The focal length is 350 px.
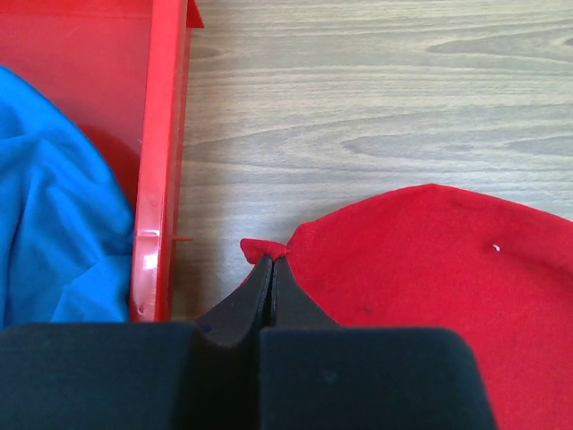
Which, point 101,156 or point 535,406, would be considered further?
point 535,406

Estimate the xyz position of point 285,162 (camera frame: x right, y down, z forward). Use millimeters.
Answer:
(-3, -39, 240)

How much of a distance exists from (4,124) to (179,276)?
0.125m

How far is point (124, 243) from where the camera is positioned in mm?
171

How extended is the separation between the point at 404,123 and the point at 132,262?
193 mm

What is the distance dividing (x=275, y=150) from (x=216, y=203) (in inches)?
2.13

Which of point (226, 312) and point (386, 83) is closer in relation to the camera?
point (226, 312)

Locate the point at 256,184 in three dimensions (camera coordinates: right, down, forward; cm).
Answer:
(-2.2, -2.3, 23.9)

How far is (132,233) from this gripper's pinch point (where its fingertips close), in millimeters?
79

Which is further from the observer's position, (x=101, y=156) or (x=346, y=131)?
(x=346, y=131)

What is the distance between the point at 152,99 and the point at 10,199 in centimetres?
7.4

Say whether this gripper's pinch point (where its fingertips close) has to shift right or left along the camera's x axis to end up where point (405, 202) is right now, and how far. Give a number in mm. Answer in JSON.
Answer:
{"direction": "right", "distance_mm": 81}

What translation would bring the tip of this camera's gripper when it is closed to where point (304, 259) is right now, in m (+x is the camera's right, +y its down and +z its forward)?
(0.016, 0.006, 0.067)

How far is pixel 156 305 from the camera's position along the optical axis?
156mm

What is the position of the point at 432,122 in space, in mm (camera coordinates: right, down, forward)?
(100, -67, 242)

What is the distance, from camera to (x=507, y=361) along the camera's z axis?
0.225 metres

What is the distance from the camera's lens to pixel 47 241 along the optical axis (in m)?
0.151

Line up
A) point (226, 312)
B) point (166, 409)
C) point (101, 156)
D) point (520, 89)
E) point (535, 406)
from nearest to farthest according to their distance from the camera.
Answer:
point (166, 409) → point (226, 312) → point (101, 156) → point (535, 406) → point (520, 89)

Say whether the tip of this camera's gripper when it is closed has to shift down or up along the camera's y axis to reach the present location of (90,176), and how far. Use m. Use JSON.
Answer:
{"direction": "up", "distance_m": 0.040}

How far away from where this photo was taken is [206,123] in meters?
0.243

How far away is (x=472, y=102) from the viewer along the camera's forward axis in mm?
243

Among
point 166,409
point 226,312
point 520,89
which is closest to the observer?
point 166,409

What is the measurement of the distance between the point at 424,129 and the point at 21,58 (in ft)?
0.944

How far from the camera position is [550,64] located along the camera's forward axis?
0.246m

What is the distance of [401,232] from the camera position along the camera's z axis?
0.227 meters

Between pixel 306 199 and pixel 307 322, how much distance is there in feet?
0.536

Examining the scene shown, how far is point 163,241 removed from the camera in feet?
0.523
